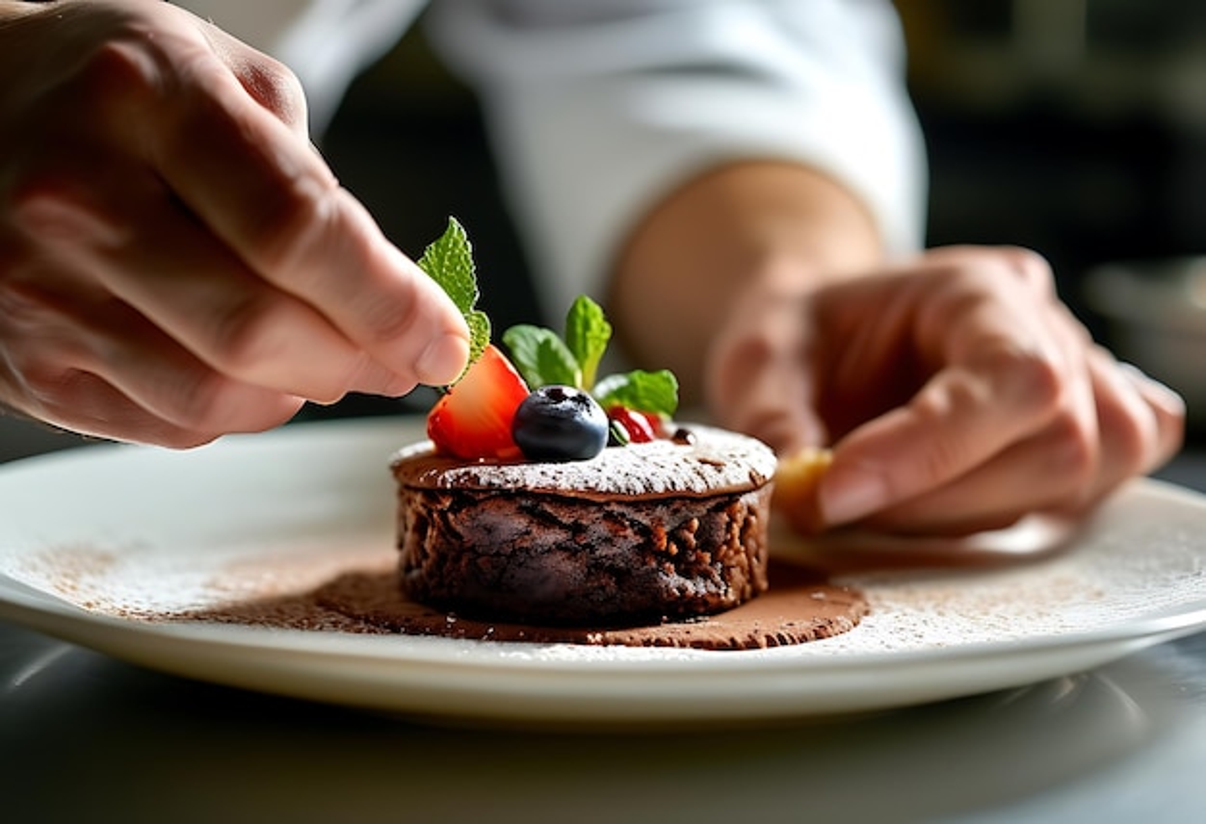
To grasp the blueberry, what opening width is needed? about 1.8 centimetres
Please tell me the depth of the strawberry slice as seen from the camera. about 44.4 centimetres
Ignore everything else; how wide is the strawberry slice? about 1.8 centimetres
